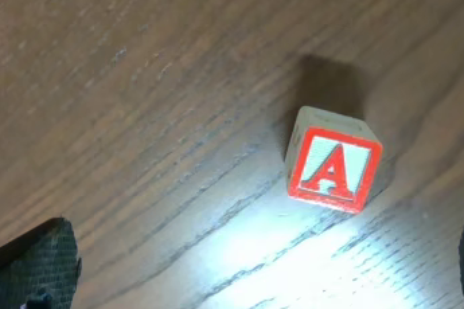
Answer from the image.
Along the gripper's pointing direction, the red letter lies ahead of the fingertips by 6.5cm.
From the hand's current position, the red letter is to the right.
